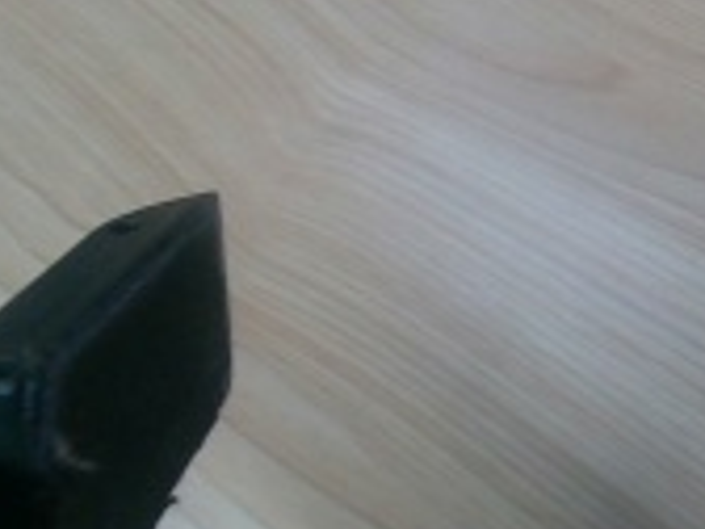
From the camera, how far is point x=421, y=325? about 7.0 inches
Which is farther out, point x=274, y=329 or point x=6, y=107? point x=6, y=107
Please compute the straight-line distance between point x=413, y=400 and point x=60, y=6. about 5.7 inches
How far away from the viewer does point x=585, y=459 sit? about 6.2 inches
